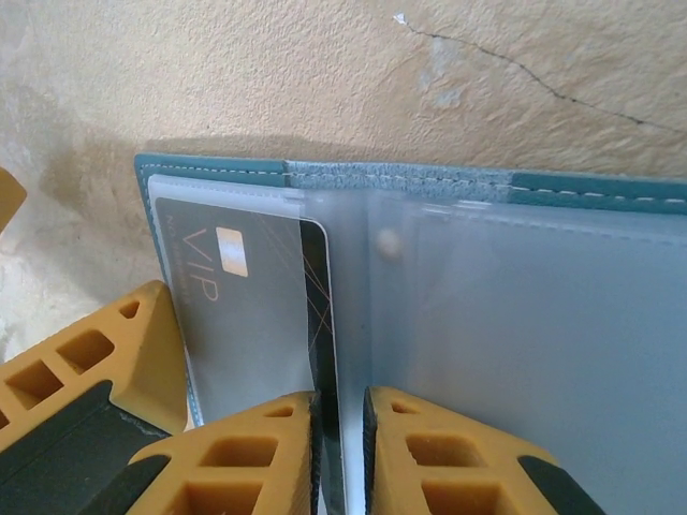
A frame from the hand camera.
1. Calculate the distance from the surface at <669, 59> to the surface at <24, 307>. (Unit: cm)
around 28.8cm
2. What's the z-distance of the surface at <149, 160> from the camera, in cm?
around 11.7cm
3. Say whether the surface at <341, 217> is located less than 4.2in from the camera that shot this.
yes
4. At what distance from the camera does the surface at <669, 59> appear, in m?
around 0.052m
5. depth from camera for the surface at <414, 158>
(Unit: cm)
around 7.5cm
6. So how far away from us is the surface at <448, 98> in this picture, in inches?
around 2.7in
